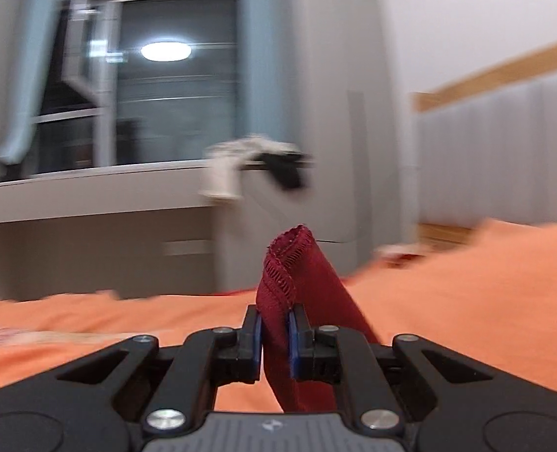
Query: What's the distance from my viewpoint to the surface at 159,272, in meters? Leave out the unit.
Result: 2.12
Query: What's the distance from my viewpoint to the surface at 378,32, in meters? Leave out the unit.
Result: 1.81
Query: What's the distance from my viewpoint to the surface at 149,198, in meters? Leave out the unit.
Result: 1.62
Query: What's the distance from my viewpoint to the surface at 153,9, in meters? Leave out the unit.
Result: 2.27
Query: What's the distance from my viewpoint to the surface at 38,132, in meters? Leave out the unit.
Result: 2.07
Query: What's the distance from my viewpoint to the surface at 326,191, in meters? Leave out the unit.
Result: 1.79
